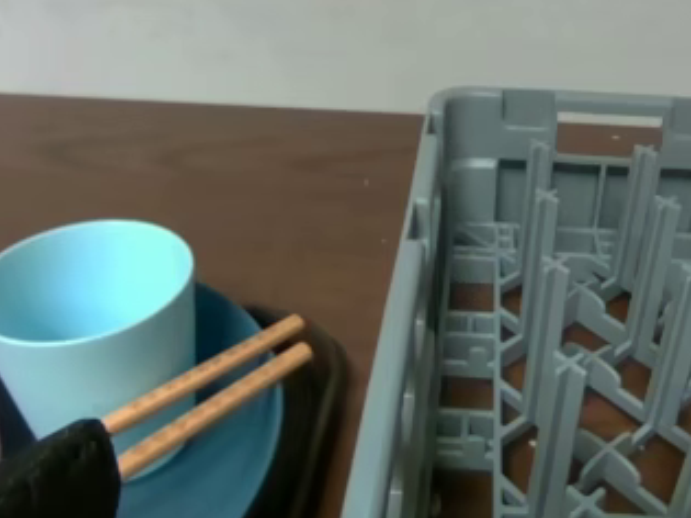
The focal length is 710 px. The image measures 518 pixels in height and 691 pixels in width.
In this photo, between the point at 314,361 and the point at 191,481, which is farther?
the point at 314,361

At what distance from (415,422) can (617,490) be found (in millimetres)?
99

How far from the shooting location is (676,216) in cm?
29.8

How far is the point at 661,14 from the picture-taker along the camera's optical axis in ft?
1.666

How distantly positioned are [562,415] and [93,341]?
0.151 m

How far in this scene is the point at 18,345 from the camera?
0.239 meters

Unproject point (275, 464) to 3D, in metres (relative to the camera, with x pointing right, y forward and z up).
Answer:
(-0.022, 0.249, -0.069)

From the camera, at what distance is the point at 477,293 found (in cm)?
38.7

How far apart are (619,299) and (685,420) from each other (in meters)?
0.091

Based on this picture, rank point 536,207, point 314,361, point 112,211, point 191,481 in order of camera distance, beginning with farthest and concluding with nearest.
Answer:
1. point 112,211
2. point 314,361
3. point 536,207
4. point 191,481

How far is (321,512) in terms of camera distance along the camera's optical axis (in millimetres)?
285

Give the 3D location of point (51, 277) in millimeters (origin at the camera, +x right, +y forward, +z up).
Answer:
(-112, 294, -7)

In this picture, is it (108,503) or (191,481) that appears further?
(191,481)

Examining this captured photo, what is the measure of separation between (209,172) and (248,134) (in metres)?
0.063

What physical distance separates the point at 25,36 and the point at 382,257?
40.3 centimetres

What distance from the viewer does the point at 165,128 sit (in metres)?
0.589

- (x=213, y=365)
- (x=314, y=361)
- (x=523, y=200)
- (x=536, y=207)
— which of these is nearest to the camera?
(x=213, y=365)

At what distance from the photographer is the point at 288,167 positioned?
52.4cm

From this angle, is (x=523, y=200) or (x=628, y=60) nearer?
(x=523, y=200)

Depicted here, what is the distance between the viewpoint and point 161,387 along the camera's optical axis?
0.267 metres

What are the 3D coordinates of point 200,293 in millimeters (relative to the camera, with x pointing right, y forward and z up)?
(-61, 322, -14)

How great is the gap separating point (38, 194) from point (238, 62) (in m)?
0.193

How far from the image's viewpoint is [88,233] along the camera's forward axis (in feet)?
0.970
